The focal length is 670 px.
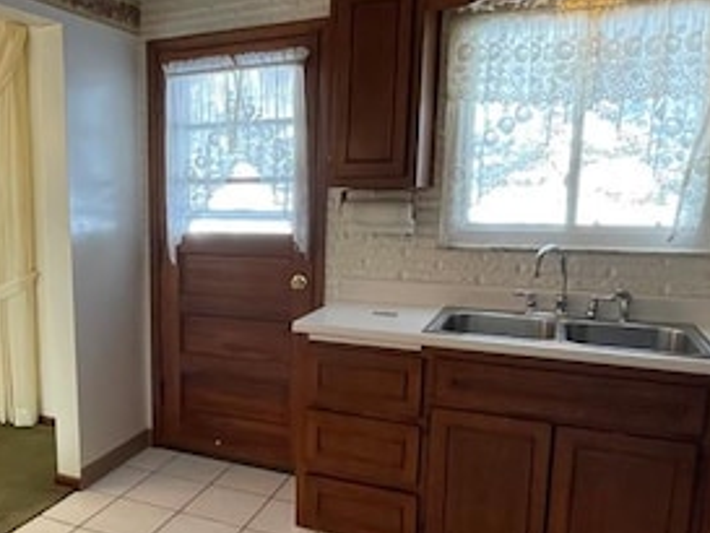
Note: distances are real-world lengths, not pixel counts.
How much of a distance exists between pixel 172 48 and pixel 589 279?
2189 millimetres

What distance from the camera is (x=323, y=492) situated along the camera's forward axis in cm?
265

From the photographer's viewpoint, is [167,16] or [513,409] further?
[167,16]

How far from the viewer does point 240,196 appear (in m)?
3.28

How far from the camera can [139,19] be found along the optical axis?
10.9 feet

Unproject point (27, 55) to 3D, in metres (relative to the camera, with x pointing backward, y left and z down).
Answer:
(-3.23, 1.72, -1.11)

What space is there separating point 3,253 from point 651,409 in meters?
3.12

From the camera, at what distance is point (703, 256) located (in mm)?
2830

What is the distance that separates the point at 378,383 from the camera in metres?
2.54

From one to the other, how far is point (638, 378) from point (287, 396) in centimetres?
161

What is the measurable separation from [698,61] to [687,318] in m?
0.93

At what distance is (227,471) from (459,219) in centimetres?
168

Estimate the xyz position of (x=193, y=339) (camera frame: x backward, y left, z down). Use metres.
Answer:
(-3.45, 0.89, 0.39)

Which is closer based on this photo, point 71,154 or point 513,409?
point 513,409

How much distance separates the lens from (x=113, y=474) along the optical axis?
3185mm

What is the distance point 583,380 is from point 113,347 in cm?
214

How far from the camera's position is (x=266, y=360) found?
3368 millimetres

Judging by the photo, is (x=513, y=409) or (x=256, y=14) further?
(x=256, y=14)

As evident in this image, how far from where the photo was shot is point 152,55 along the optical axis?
336 centimetres

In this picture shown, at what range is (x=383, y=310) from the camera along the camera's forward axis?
294 cm

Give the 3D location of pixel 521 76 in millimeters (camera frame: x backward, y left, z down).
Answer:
(-2934, -596, -743)
